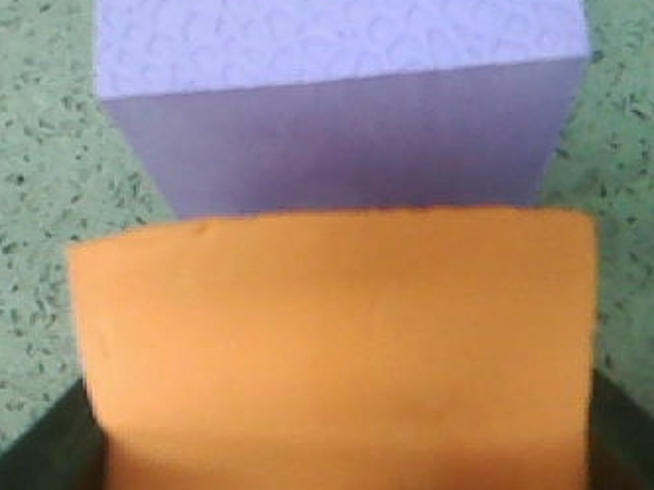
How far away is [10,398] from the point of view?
0.168 m

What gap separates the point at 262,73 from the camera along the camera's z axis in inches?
4.56

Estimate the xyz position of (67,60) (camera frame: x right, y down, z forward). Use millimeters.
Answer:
(-50, -36, 187)

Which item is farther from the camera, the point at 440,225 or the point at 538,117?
the point at 538,117

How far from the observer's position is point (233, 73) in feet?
0.381

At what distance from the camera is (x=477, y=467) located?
0.317ft

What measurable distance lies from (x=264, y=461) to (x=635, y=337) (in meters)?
0.088

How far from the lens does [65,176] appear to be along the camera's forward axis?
0.180m

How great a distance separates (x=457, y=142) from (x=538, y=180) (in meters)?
0.021

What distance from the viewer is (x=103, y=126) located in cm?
18.2

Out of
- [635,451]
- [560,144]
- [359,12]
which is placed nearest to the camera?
[635,451]

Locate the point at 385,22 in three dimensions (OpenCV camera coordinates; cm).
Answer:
(0.7, -2.7, 11.6)

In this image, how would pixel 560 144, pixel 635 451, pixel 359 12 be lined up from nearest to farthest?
pixel 635 451 → pixel 359 12 → pixel 560 144

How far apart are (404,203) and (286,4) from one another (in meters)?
0.047

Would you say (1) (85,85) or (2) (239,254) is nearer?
(2) (239,254)

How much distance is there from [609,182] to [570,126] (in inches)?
0.49

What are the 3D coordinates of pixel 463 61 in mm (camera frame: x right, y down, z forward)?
(16, -22, 114)

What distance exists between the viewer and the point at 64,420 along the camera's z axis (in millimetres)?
102

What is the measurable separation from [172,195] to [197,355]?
0.055 m

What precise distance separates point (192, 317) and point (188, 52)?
0.037 metres

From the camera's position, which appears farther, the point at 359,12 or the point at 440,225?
the point at 359,12

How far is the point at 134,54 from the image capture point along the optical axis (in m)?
0.118

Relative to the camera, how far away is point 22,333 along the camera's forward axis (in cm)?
17.1
